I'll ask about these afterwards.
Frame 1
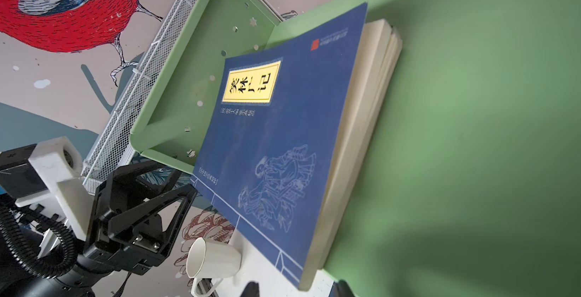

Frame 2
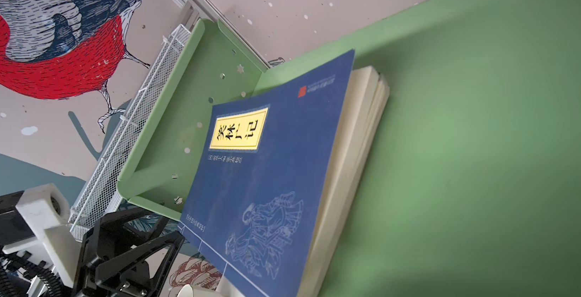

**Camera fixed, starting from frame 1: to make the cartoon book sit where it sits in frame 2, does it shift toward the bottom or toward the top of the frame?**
Toward the bottom.

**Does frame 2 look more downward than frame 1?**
No.

